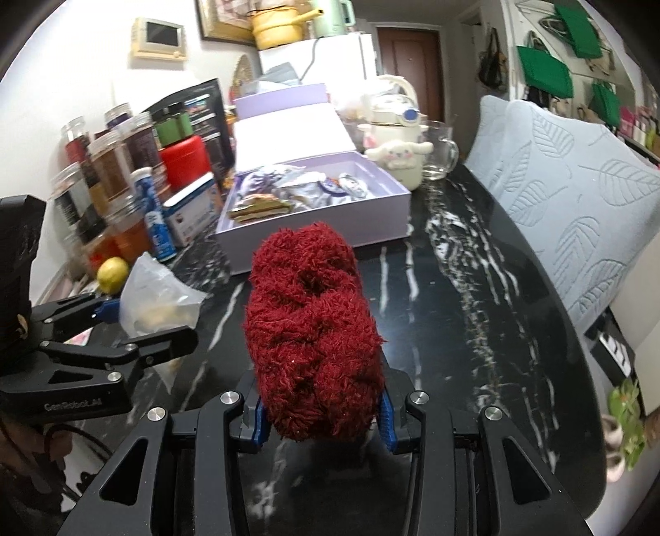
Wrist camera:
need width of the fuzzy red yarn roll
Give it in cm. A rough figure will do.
4 centimetres.

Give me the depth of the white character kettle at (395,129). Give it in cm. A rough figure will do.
31 centimetres.

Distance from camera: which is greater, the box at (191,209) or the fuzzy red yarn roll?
The box.

